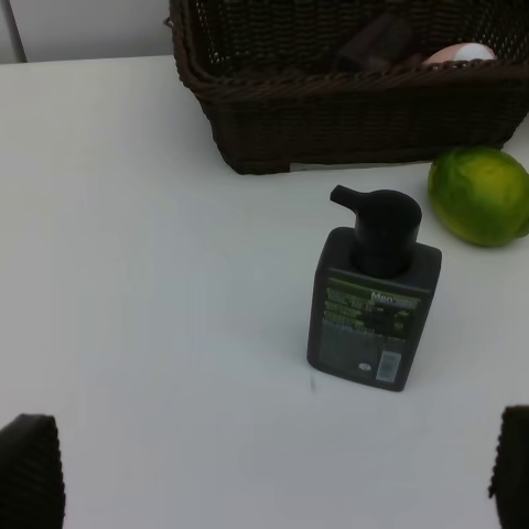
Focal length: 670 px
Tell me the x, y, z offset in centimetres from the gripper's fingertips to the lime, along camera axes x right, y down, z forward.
15.1, -7.9, 33.7
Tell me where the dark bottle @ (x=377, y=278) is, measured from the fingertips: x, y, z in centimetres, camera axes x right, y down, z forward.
5.8, -2.5, 22.3
